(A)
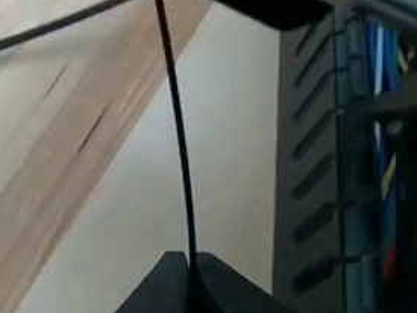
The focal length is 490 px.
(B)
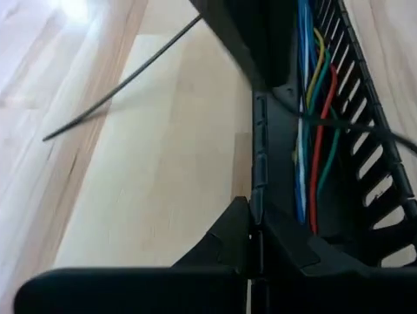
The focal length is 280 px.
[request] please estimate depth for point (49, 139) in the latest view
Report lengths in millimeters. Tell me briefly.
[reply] Close to 205 millimetres.
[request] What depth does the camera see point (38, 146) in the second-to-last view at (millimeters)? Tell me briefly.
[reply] Approximately 150 millimetres.
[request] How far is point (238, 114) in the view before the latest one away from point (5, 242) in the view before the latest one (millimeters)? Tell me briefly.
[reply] About 95 millimetres apart.
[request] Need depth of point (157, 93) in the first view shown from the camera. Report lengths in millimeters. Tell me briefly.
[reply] Depth: 176 millimetres.
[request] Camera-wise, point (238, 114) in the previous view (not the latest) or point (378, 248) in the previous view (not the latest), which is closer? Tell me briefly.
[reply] Looks like point (378, 248) in the previous view (not the latest).
